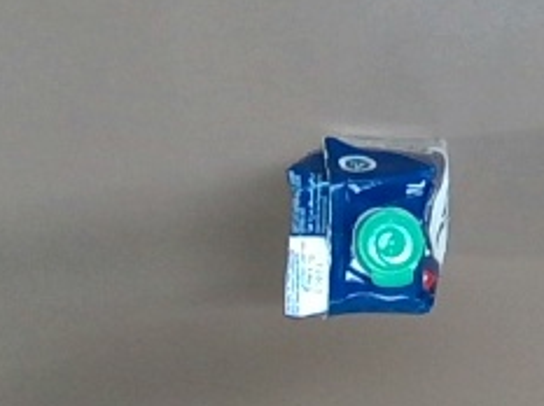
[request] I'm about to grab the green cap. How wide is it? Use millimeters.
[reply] 30 mm
